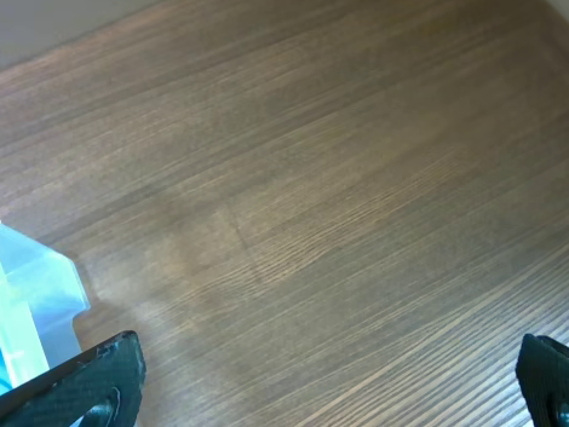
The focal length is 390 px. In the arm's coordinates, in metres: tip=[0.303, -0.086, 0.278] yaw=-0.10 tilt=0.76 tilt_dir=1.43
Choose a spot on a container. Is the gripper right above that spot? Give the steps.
Container: pixel (27, 270)
Where the gripper would land: (326, 346)
Gap right in the picture ~ -0.235 m
Gap up in the picture ~ 0.052 m
Picture right, in the arm's axes = (cos(yaw), sin(yaw)) = (cos(-0.10), sin(-0.10)) = (0.995, -0.100)
Picture up, in the arm's axes = (-sin(yaw), cos(yaw)) = (0.100, 0.995)
Move = gap right * picture right + gap up * picture up = -0.235 * (0.995, -0.100) + 0.052 * (0.100, 0.995) = (-0.229, 0.075) m
Target = tip + move = (0.303, -0.086) + (-0.229, 0.075) = (0.074, -0.011) m
Distance to move = sqrt((-0.229)**2 + 0.075**2) = 0.241 m
Lined up (within 0.02 m)? 0.241 >= 0.02, so no
